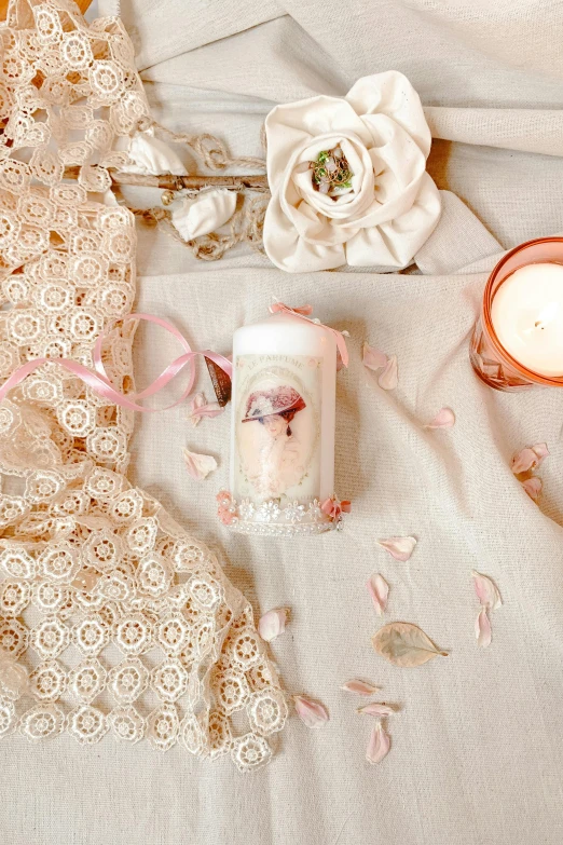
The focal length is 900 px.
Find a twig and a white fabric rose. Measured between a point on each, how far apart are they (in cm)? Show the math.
Twig: pixel (183, 180), depth ≈ 51.0 cm
White fabric rose: pixel (374, 181), depth ≈ 49.7 cm
Gap in the image plane ≈ 10.7 cm
Depth gap = 51.0 - 49.7 = 1.3 cm
Total distance = √(gap in the image plane² + depth gap²) = √(10.7² + 1.3²) = 10.8 cm
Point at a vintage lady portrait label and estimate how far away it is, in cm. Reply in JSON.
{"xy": [277, 427], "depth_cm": 44.9}
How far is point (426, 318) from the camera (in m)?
0.513
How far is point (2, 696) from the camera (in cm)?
47.1
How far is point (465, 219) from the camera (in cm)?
51.2
